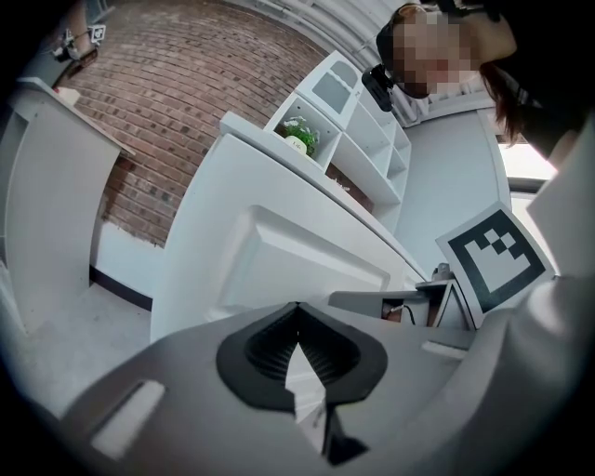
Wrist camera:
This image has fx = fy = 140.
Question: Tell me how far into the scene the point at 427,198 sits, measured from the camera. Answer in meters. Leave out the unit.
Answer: 1.000

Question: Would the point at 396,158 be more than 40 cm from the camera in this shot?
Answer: yes

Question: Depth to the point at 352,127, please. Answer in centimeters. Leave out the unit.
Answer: 82.0

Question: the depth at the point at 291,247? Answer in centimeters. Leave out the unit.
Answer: 15.0

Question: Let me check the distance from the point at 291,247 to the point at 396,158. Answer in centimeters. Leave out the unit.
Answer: 124.4

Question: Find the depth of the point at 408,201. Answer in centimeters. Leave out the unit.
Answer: 115.3

